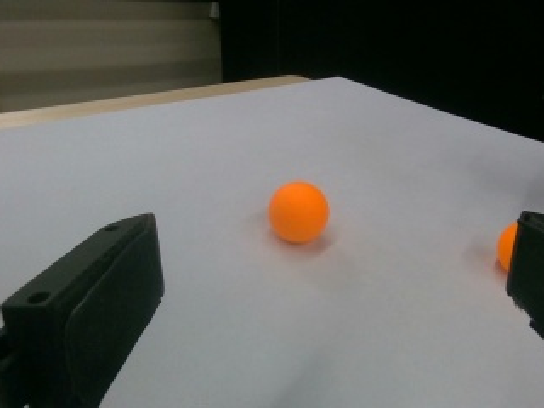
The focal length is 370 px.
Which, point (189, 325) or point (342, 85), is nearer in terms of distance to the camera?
point (189, 325)

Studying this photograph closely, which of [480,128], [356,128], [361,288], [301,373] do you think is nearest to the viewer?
[301,373]

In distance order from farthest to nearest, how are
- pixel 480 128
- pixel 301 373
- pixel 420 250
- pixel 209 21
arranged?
1. pixel 209 21
2. pixel 480 128
3. pixel 420 250
4. pixel 301 373

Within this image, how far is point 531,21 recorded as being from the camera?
71.5cm

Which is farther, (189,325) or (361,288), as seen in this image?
(361,288)

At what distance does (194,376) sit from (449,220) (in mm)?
227

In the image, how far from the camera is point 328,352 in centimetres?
17.8

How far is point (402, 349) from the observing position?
0.603 ft

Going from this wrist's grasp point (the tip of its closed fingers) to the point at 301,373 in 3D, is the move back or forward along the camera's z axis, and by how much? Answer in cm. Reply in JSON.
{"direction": "forward", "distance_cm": 5.6}

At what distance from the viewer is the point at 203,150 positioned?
0.35 meters

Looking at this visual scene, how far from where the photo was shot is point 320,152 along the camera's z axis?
14.76 inches

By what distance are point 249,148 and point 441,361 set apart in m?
0.25

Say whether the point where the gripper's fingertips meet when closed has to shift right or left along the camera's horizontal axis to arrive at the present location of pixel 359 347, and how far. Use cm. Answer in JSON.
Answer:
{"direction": "right", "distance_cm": 2.6}

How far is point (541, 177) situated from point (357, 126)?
211 mm

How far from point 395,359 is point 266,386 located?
0.07 meters

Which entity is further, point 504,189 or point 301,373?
point 504,189

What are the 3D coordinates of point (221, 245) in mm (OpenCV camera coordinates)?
(-32, 27, 239)

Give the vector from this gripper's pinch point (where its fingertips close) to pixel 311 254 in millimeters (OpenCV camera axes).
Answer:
(9, 25, 127)

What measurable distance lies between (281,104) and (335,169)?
17.9 cm

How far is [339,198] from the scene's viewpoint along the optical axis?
301mm

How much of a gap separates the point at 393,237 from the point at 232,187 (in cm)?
13.1

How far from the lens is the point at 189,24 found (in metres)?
1.65

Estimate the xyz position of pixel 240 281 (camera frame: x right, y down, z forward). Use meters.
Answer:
(-0.018, 0.044, 0.214)

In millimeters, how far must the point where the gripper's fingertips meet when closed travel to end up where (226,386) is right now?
94

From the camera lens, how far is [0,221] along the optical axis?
0.24 meters

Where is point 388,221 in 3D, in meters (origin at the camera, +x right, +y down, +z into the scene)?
(0.090, 0.014, 0.280)

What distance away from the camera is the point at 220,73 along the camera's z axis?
6.142 feet
